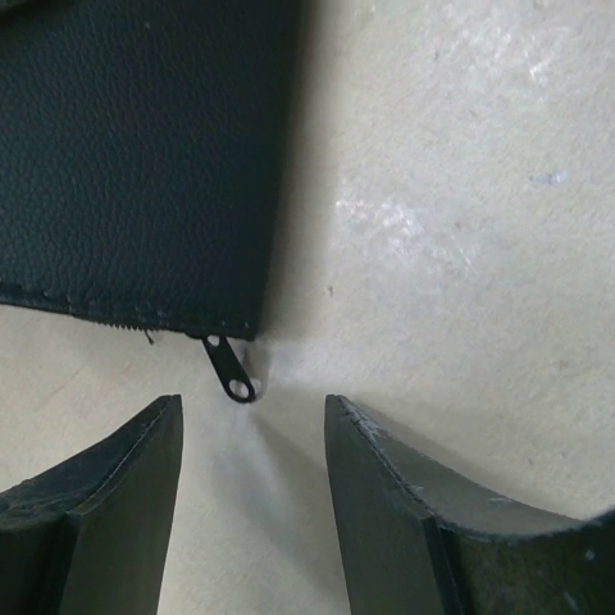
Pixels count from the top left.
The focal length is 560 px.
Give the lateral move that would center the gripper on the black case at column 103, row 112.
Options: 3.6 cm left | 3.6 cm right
3.6 cm left
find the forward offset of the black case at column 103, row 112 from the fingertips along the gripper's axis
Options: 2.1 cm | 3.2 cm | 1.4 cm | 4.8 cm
4.8 cm
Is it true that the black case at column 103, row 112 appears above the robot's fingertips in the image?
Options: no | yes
yes
